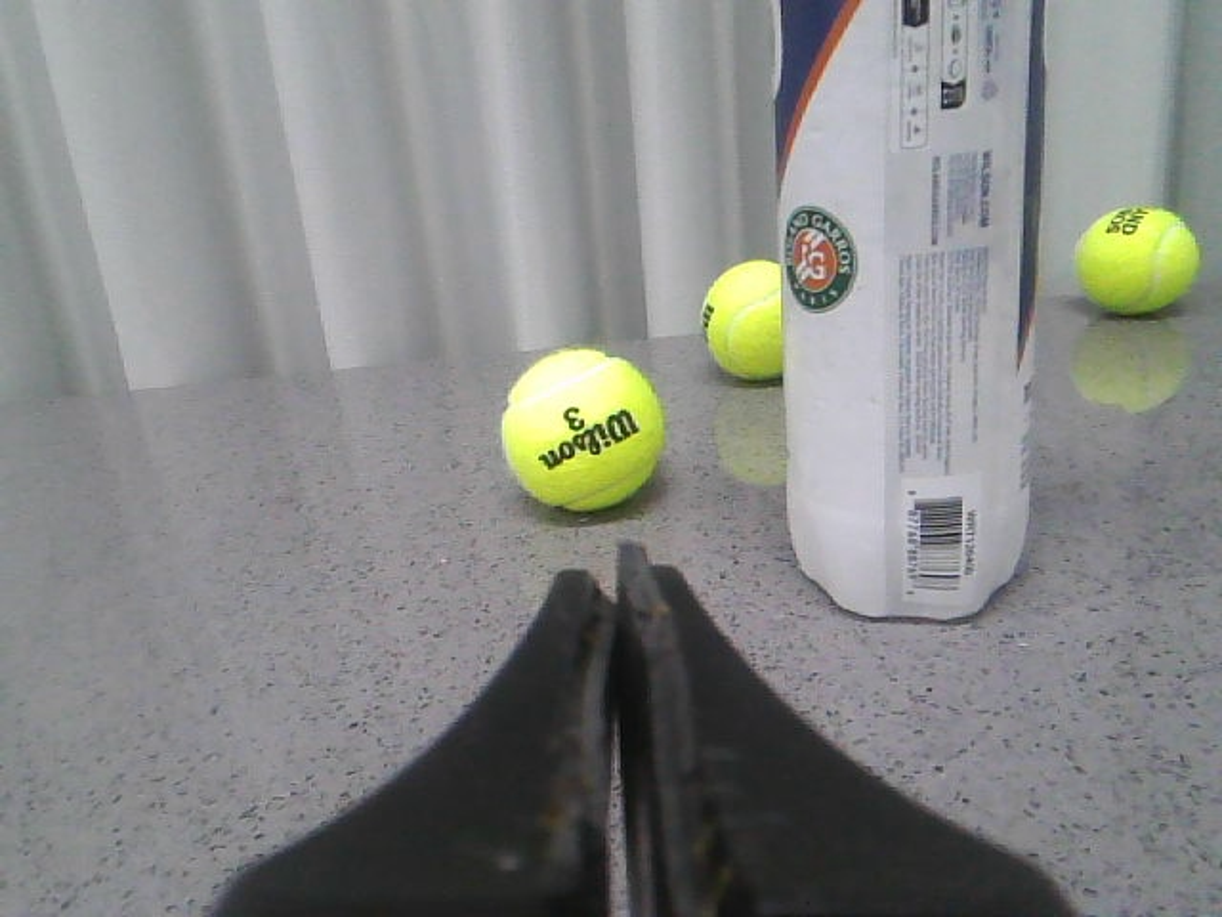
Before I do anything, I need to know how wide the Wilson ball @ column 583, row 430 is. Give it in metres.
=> 0.07 m
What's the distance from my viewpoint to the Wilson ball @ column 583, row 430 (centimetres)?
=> Maybe 37 cm.
